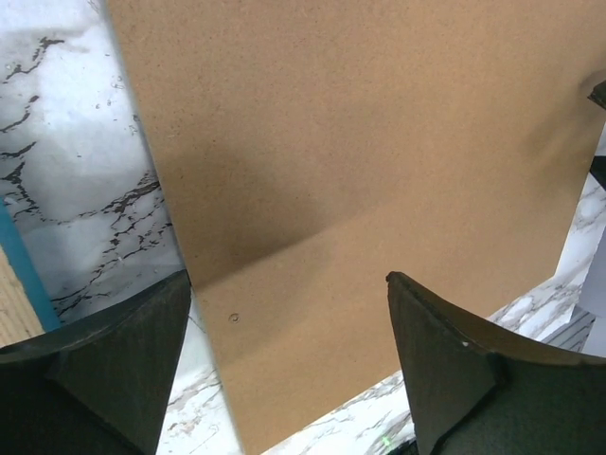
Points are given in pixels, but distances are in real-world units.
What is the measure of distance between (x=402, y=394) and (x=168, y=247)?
0.240 meters

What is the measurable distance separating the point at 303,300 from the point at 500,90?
15.3 centimetres

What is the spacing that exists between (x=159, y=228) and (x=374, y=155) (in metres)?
0.099

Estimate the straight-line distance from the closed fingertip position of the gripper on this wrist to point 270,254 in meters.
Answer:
0.020

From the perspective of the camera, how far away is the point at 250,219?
6.04 inches

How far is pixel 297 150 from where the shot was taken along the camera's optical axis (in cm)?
15.2

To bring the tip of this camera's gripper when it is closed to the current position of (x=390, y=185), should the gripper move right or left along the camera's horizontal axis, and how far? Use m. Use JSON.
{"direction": "right", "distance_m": 0.048}

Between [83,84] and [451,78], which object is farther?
[451,78]

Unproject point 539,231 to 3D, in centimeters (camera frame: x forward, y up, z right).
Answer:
(28.7, 0.0, 18.2)

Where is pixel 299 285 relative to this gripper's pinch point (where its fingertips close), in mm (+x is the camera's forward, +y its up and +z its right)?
(32, -7, 4)

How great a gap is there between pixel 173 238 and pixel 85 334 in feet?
0.201

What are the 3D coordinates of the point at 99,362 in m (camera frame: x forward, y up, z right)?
(0.083, -0.030, -0.047)

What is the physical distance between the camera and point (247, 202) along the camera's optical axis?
0.150m

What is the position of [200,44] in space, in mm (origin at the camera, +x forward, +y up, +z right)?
(117, 60, -34)

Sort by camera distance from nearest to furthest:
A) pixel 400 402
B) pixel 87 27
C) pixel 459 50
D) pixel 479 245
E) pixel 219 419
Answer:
1. pixel 87 27
2. pixel 459 50
3. pixel 219 419
4. pixel 479 245
5. pixel 400 402

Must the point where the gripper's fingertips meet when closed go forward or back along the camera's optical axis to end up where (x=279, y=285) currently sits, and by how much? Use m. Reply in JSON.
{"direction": "forward", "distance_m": 0.026}

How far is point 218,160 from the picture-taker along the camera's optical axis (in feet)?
0.448

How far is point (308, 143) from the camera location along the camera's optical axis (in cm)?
15.3

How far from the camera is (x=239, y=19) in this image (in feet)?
0.392

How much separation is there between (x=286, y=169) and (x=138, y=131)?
5.7 cm

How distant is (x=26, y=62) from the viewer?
98mm

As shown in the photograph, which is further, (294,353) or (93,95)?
(294,353)

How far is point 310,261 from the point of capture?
0.583 ft

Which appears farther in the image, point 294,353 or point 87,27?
point 294,353

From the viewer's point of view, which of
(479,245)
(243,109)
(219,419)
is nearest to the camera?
(243,109)

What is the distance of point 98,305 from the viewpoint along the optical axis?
0.138m

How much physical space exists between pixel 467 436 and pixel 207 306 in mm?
113
